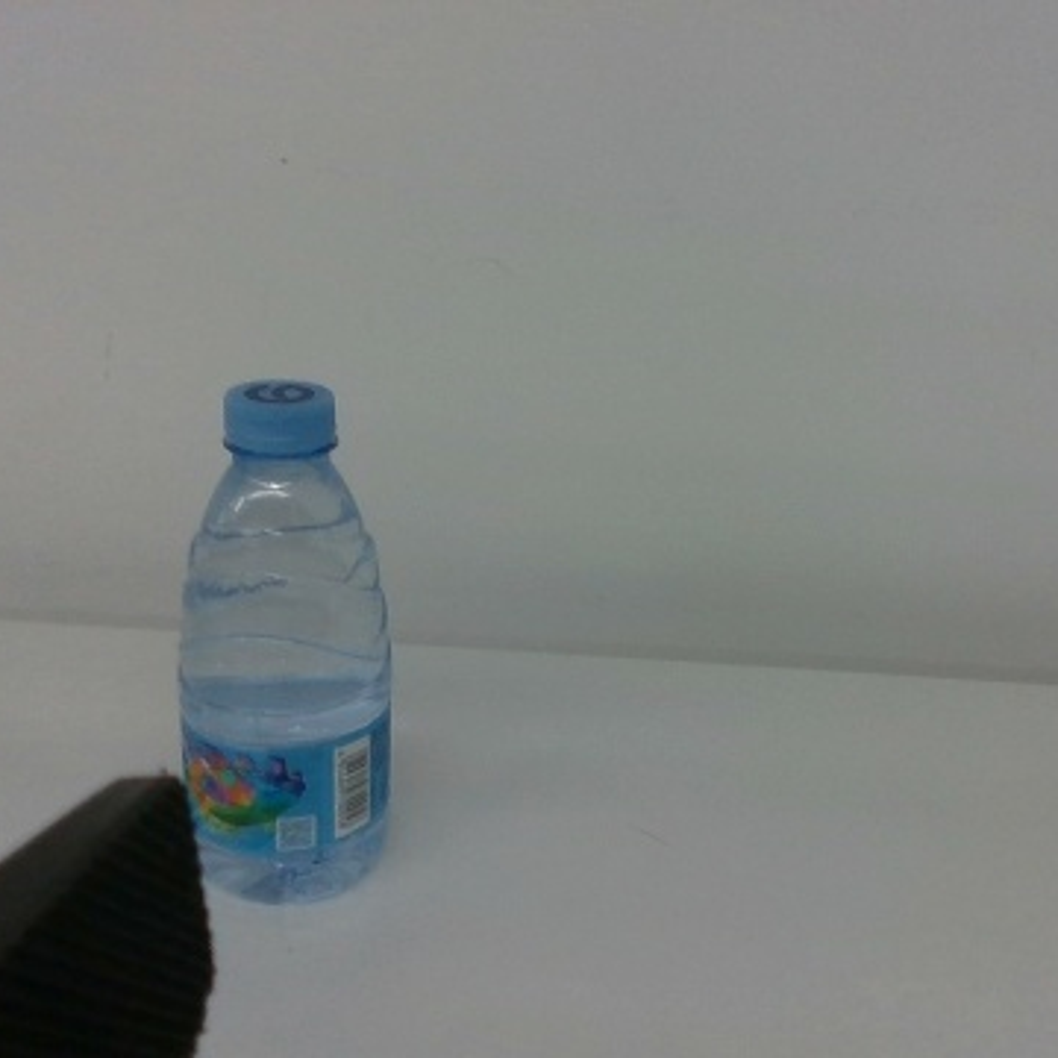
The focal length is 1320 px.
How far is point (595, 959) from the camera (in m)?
0.42
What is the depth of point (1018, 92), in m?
0.59
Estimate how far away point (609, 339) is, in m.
0.63
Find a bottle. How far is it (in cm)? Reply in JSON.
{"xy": [286, 612], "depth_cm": 41.8}
